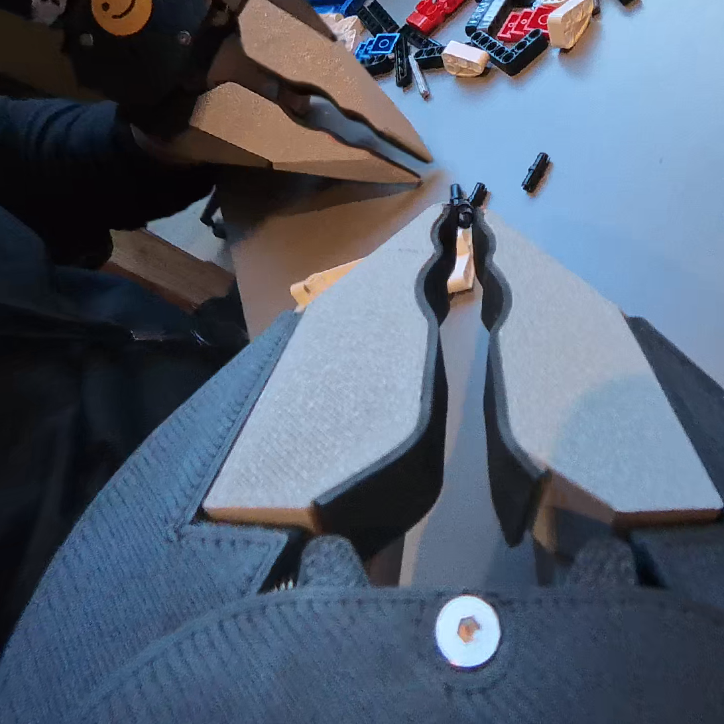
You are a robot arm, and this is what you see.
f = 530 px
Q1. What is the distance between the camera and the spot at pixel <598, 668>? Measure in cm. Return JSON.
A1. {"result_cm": 5.0}

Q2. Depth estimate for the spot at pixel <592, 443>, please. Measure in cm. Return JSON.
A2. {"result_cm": 7.1}

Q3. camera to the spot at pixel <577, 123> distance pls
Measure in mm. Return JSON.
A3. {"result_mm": 188}

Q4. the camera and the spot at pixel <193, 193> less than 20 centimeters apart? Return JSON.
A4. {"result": false}

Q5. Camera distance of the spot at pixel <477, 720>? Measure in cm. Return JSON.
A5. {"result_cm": 5.0}

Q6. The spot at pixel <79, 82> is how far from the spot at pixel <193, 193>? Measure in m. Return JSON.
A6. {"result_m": 0.138}

